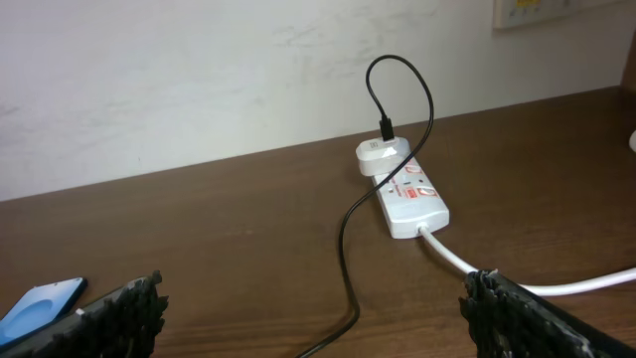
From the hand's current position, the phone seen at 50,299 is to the left.
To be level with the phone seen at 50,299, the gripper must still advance 198 millimetres.
